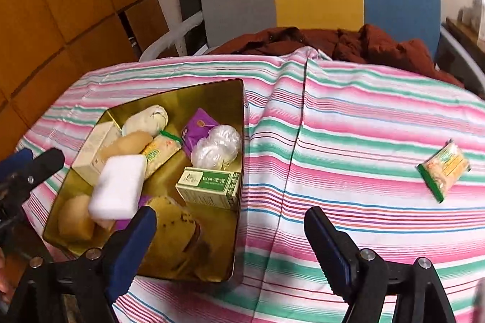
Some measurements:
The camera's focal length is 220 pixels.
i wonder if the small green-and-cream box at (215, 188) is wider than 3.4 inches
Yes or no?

No.

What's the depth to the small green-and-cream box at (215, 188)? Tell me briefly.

Along the camera's viewing axis, the small green-and-cream box at (215, 188) is 8.9 inches out.

